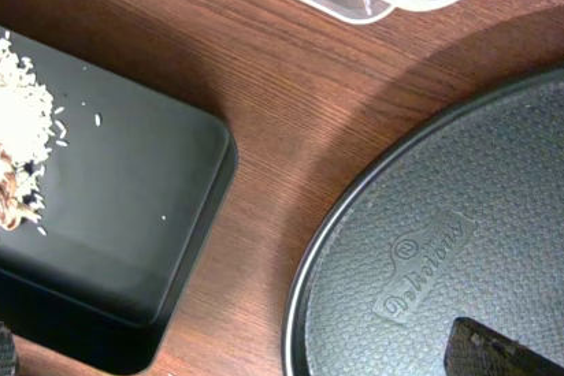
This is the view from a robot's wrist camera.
For alignment with the round tray at (500, 226), what lateral step should the arm take?
(A) right: 0.16m (B) left: 0.16m
(A) right: 0.16m
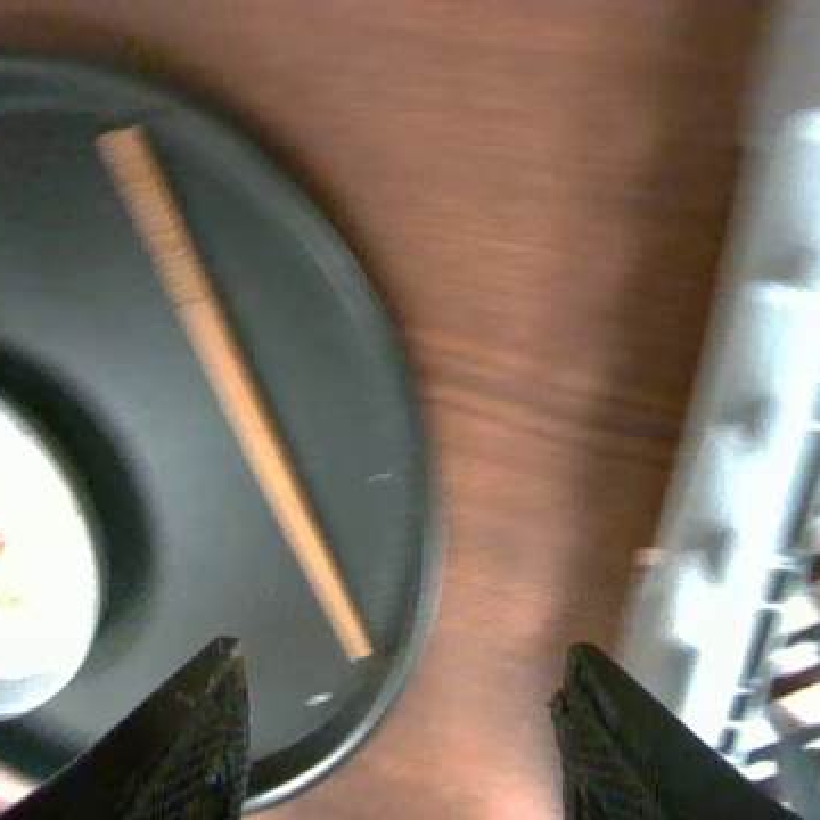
For alignment with the chopstick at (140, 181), what lateral step should the arm take?
(A) right: 0.11m (B) left: 0.11m
(B) left: 0.11m
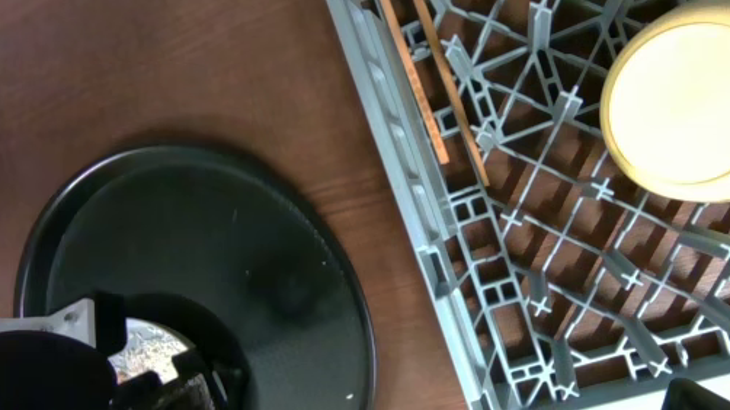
For alignment with the round black tray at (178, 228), what lateral step should the arm take?
(A) right: 0.23m (B) left: 0.23m
(B) left: 0.23m
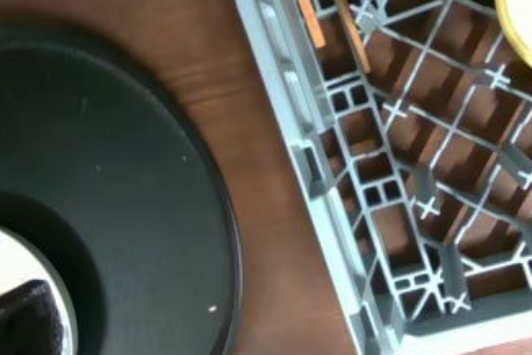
For alignment with the round black tray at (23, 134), what lateral step should the arm take?
(A) right: 0.23m (B) left: 0.23m
(B) left: 0.23m
